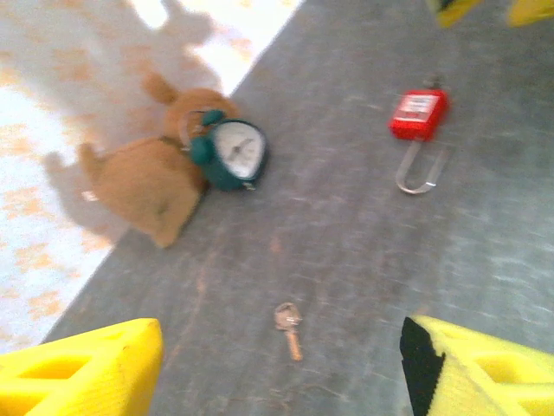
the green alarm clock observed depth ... 42.9 cm.
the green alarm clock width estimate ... 9.8 cm.
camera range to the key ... 31.6 cm.
